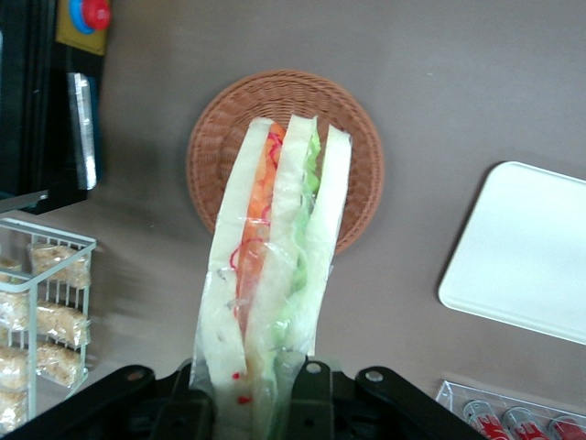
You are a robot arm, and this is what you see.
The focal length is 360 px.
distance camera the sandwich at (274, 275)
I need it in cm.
12.3 cm
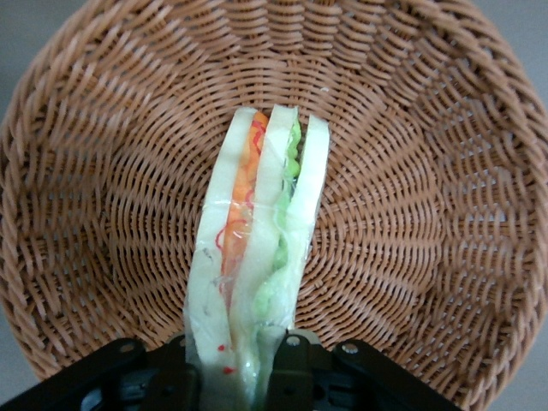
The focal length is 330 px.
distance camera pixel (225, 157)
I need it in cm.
15.7 cm
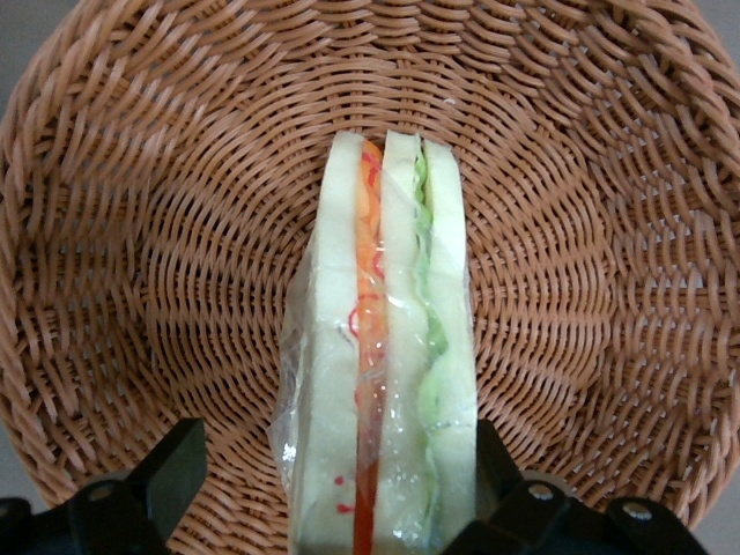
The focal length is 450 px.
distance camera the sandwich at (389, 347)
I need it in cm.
12.5 cm
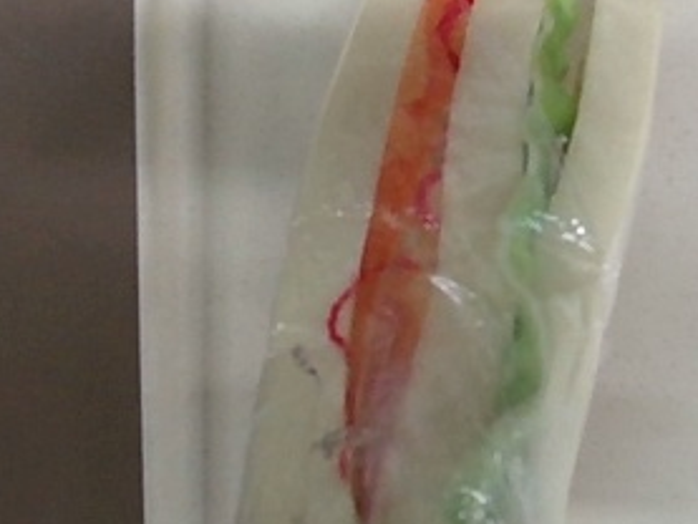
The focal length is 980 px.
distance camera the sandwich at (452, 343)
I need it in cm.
12.7 cm
